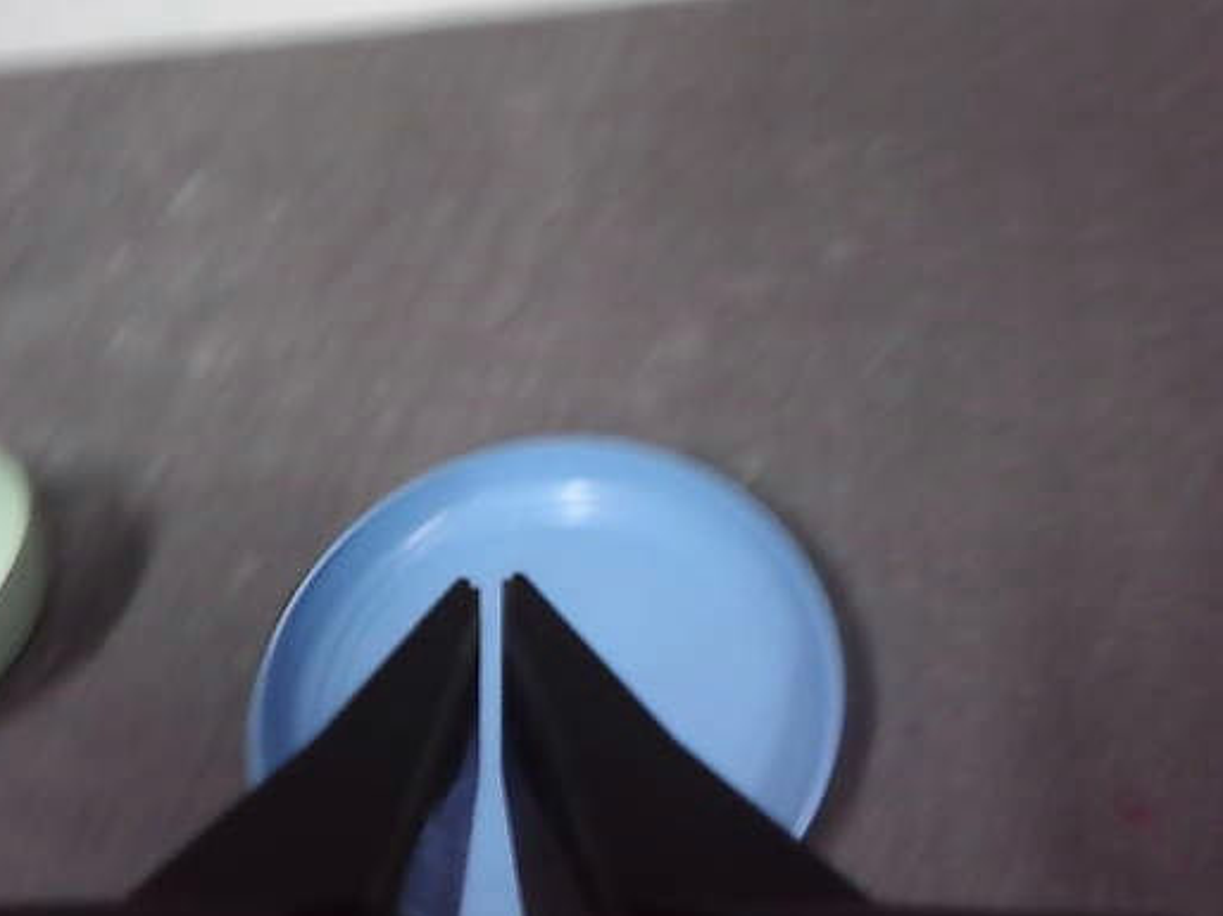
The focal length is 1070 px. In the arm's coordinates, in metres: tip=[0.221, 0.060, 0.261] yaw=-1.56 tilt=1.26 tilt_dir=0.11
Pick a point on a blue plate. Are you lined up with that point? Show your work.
Blue plate: at (631, 574)
Going straight down, the gripper lands: below the picture
Offset right in the picture ≈ -0.012 m
Offset up in the picture ≈ 0.179 m
Picture right, in the arm's axes = (cos(yaw), sin(yaw)) = (cos(-1.56), sin(-1.56)) = (0.011, -1.000)
Picture up, in the arm's axes = (-sin(yaw), cos(yaw)) = (1.000, 0.011)
Move = offset right * picture right + offset up * picture up = -0.012 * (0.011, -1.000) + 0.179 * (1.000, 0.011) = (0.179, 0.014) m
Goal = tip + move = (0.221, 0.060) + (0.179, 0.014) = (0.400, 0.074) m
Distance to move = sqrt(0.179^2 + 0.014^2) = 0.180 m
Lined up (within 0.02 m)? 0.180 >= 0.02, so no
